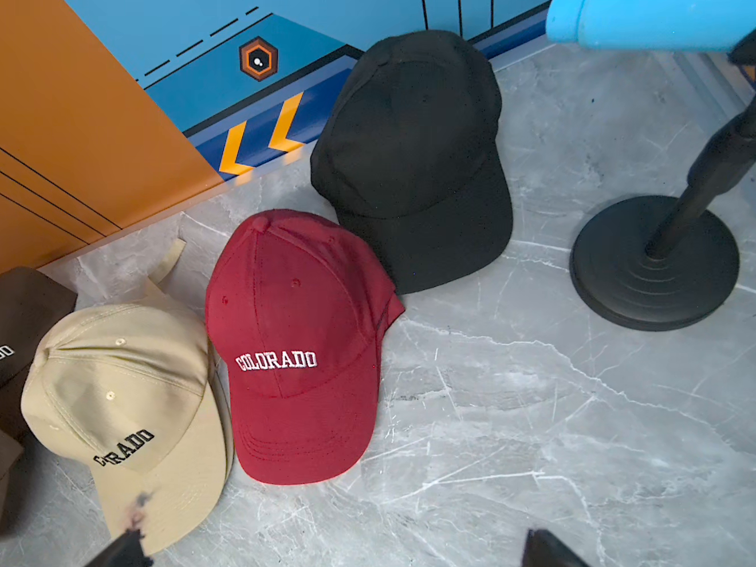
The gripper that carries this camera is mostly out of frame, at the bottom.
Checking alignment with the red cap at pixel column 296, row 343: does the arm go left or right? left
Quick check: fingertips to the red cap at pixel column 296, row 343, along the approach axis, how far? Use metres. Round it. roughly 0.24 metres
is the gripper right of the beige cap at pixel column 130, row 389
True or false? true
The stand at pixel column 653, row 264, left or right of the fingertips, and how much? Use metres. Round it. right 0.26 metres
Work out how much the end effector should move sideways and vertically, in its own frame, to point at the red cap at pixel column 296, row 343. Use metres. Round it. left 0.03 metres, then down 0.07 metres
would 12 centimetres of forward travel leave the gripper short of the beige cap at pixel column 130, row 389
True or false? true
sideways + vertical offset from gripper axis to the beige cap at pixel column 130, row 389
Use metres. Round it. left 0.21 metres, then down 0.13 metres
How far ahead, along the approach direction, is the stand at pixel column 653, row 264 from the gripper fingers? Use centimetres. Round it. roughly 25 centimetres
